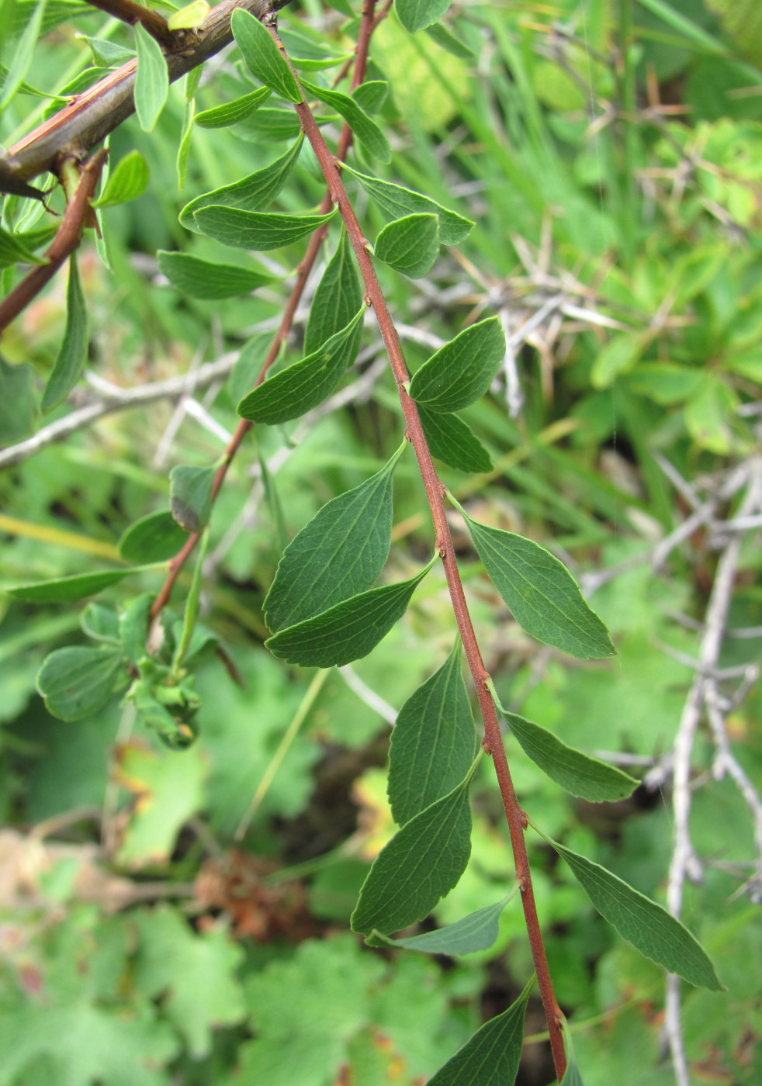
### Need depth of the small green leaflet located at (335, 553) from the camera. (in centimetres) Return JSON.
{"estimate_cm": 14.2}

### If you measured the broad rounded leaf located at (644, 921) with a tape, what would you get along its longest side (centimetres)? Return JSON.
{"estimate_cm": 3.1}

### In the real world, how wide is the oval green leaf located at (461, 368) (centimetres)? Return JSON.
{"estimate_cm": 0.9}

